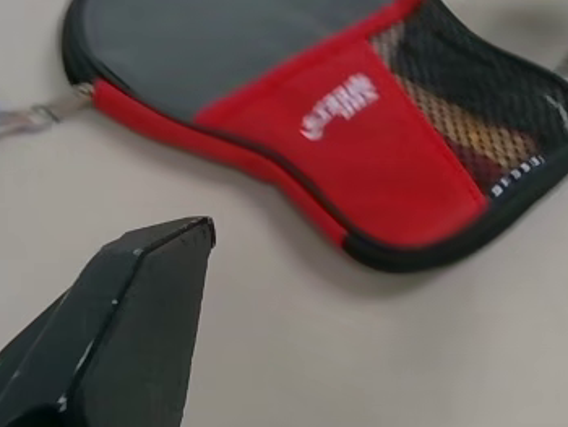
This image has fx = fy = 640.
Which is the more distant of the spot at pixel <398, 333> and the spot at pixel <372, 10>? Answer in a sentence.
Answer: Of the spot at pixel <398, 333> and the spot at pixel <372, 10>, the more remote from the camera is the spot at pixel <372, 10>.
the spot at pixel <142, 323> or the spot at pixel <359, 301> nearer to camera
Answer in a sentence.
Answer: In this photo, of the spot at pixel <142, 323> and the spot at pixel <359, 301>, the one closer to the camera is the spot at pixel <142, 323>.
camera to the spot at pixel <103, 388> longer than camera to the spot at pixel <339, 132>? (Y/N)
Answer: N.
